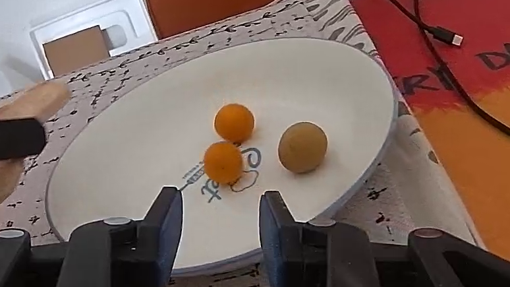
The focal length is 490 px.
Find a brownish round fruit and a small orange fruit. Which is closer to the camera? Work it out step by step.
Brownish round fruit: pixel (304, 145), depth: about 25.5 cm
Small orange fruit: pixel (235, 124), depth: about 30.2 cm
Compare the depths: 25.5 < 30.2
Answer: brownish round fruit
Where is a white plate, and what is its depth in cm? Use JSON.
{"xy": [147, 142], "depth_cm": 33.1}
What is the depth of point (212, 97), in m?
0.347
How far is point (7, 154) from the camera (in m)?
0.177
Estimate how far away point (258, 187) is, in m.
0.268
